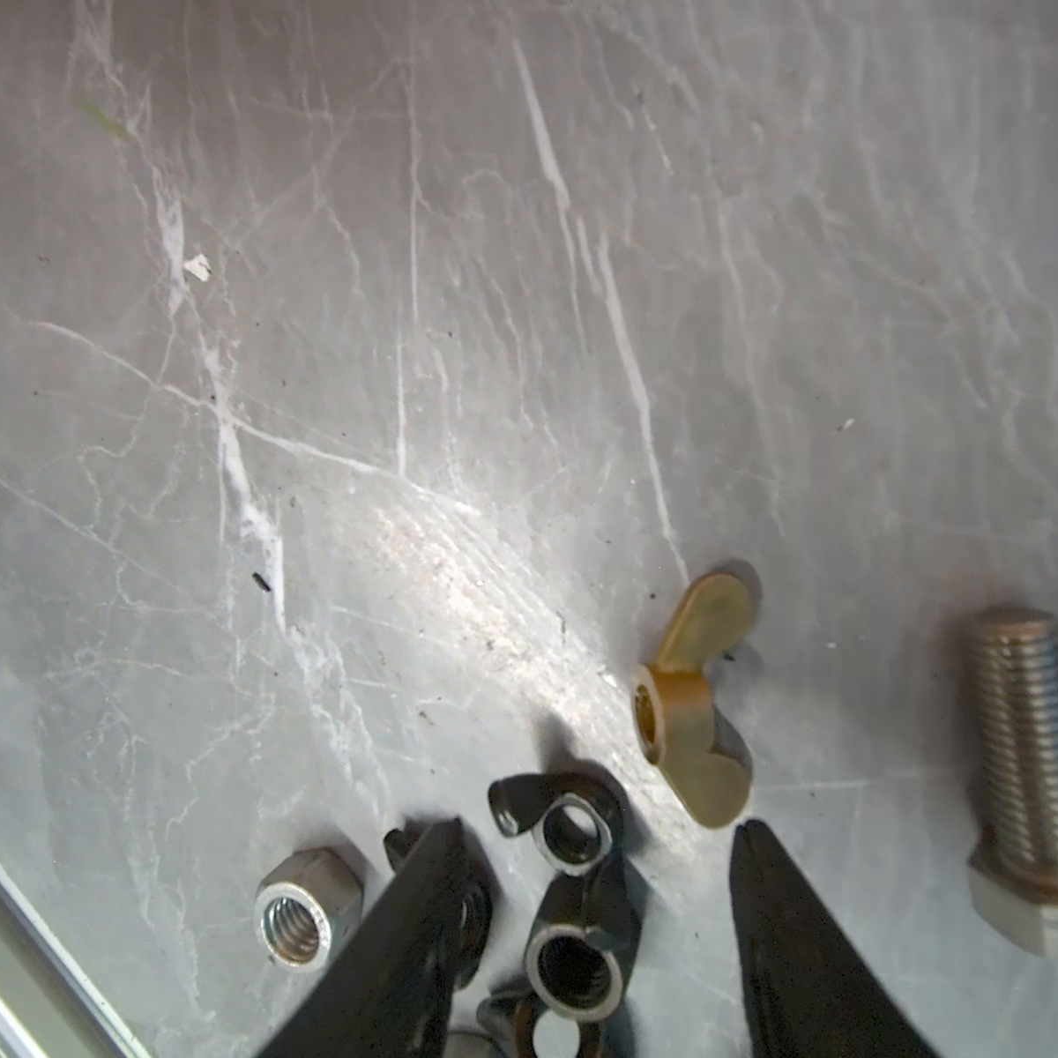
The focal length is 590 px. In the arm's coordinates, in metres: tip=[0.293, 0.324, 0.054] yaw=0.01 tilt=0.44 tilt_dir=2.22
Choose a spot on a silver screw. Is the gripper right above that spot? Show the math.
Silver screw: at (1054, 883)
Where the gripper would land: (638, 734)
Offset right in the picture ≈ 0.072 m
Offset up in the picture ≈ -0.006 m
Picture right, in the arm's axes = (cos(yaw), sin(yaw)) = (cos(0.01), sin(0.01)) = (1.000, 0.010)
Picture up, in the arm's axes = (-sin(yaw), cos(yaw)) = (-0.010, 1.000)
Move = offset right · picture right + offset up · picture up = 0.072 · (1.000, 0.010) + (-0.006) · (-0.010, 1.000) = (0.072, -0.005) m
Target = tip + move = (0.293, 0.324) + (0.072, -0.005) = (0.365, 0.319) m
Length of the move = √(0.072² + (-0.005)²) = 0.072 m
Lined up (within 0.02 m)? 0.072 ≥ 0.02, so no
